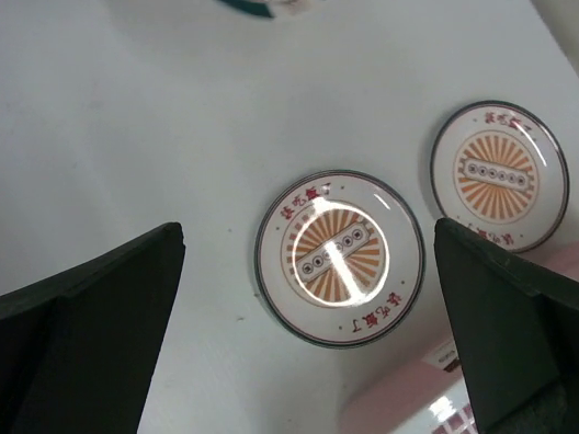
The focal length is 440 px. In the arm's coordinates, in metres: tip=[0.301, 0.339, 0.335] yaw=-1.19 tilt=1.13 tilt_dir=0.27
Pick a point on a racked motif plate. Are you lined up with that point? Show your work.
Racked motif plate: pixel (339, 247)
Spot straight below the gripper: (253, 264)
Offset right in the picture ≈ 0.088 m
Offset up in the picture ≈ 0.019 m
Picture right, in the arm's axes = (cos(yaw), sin(yaw)) = (cos(-1.19), sin(-1.19)) = (0.372, -0.928)
Picture up, in the arm's axes = (-sin(yaw), cos(yaw)) = (0.928, 0.372)
Move = offset right * picture right + offset up * picture up = 0.088 * (0.372, -0.928) + 0.019 * (0.928, 0.372) = (0.050, -0.075) m
Target = tip + move = (0.301, 0.339) + (0.050, -0.075) = (0.351, 0.264) m
Length of the move = sqrt(0.050^2 + (-0.075)^2) = 0.090 m
Lined up (within 0.02 m)? 0.090 >= 0.02, so no
